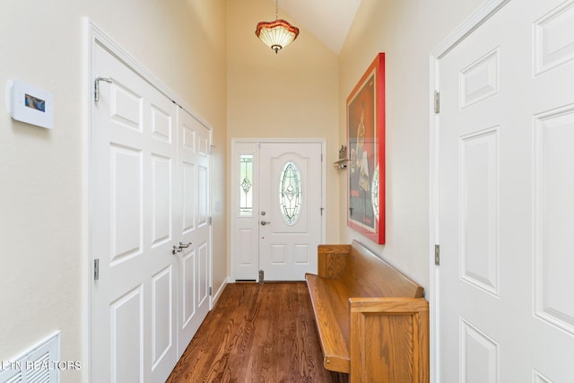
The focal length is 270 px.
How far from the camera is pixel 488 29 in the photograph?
1.02 metres

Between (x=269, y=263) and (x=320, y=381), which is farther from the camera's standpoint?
(x=269, y=263)

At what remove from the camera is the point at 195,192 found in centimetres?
254

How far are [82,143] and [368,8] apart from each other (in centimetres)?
256

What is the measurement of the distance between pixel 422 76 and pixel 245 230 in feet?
10.3

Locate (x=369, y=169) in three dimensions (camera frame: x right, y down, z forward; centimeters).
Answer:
(72, -20, 239)

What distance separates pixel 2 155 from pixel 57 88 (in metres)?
0.34

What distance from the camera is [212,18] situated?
3199 mm

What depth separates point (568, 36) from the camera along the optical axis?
75 centimetres

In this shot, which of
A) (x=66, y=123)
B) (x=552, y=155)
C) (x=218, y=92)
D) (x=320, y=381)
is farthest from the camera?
(x=218, y=92)

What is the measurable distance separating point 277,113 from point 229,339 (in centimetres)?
300

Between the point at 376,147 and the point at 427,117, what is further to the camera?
the point at 376,147

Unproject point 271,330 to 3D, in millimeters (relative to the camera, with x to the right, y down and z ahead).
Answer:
(-152, 1345, 2637)

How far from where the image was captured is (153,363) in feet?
5.67

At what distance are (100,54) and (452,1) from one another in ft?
5.30

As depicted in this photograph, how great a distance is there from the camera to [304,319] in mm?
2859

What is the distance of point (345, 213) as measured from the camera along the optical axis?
349cm

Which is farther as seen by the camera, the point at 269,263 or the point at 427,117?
the point at 269,263

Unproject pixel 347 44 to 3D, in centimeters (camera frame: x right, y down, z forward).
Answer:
(76, -185, 342)

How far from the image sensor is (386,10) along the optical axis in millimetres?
2057

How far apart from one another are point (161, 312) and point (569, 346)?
1996 mm

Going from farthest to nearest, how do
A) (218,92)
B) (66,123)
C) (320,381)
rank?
(218,92) > (320,381) > (66,123)

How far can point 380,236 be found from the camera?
6.77 feet
